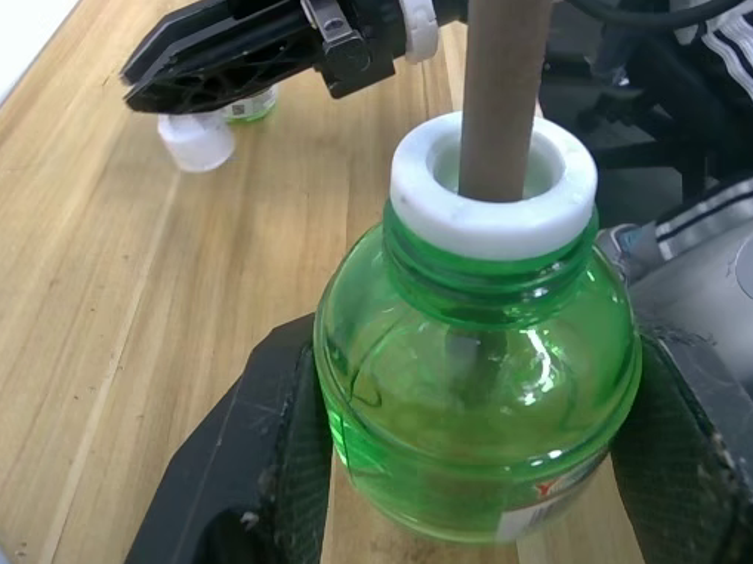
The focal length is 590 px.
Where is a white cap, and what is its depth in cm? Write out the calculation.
Position in the image: (198, 141)
Endpoints: (167, 144), (233, 140)
Size in the image = sqrt((233 - 167)**2 + (144 - 140)**2) = 66 px
True size ~ 2.7 cm
Depth = focal length * true size / size in the image = 590 * 2.7 / 66 = 24.1 cm
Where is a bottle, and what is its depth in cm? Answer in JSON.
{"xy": [478, 345], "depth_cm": 6.6}
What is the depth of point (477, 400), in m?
0.067
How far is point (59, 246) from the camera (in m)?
0.217
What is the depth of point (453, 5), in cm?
19.9
